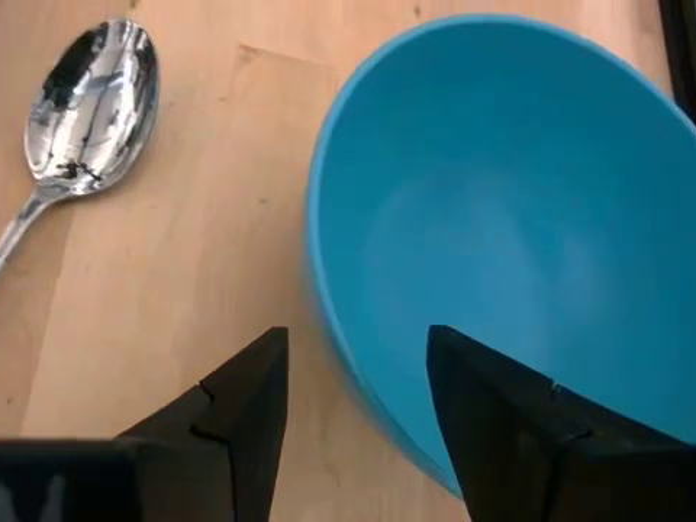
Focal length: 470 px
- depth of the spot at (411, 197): 0.19 m
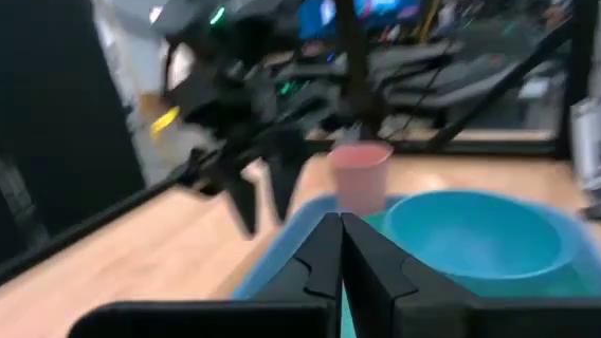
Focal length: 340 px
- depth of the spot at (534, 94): 1.74 m
